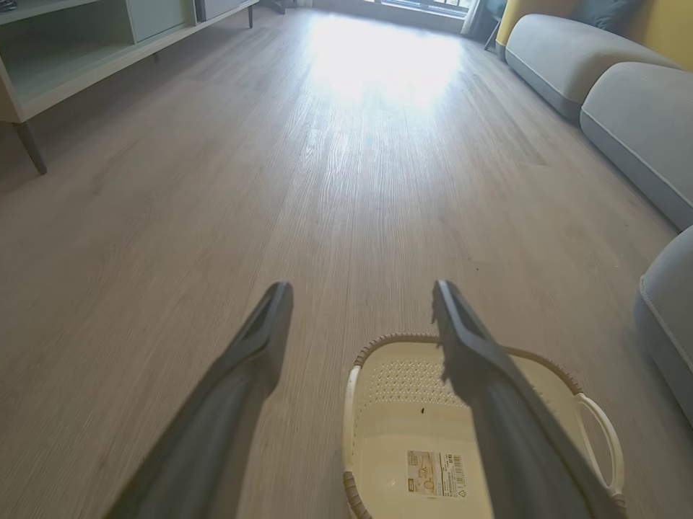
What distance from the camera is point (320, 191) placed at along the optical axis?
972mm

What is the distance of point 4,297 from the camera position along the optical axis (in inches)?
25.39

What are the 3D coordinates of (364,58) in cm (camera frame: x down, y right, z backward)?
(-121.8, 10.7, -206.8)

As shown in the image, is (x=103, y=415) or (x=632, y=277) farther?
(x=632, y=277)

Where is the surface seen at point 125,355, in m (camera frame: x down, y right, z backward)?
(0.153, -0.352, -0.585)

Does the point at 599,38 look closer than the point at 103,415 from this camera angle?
No

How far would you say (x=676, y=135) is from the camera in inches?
39.09

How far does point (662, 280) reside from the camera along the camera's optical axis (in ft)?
1.891

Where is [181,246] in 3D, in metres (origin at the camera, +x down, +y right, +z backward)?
(-0.028, -0.349, -0.768)

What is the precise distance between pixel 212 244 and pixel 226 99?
85.4 cm

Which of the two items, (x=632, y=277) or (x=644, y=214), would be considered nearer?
(x=632, y=277)

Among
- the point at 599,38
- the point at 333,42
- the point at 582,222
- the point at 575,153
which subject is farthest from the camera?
the point at 333,42

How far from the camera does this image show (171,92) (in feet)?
4.489

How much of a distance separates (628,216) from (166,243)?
132.0 centimetres

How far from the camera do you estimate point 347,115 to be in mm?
1378

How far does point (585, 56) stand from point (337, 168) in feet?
4.531

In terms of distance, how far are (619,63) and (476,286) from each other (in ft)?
4.361

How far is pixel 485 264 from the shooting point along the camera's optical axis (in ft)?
2.679

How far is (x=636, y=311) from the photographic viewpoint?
2.123 ft

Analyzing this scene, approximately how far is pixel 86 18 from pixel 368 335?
4.243ft

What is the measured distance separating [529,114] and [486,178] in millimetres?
842

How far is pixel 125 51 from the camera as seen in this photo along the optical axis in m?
1.090

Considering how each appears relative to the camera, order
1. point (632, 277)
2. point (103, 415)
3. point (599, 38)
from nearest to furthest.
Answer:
point (103, 415), point (632, 277), point (599, 38)
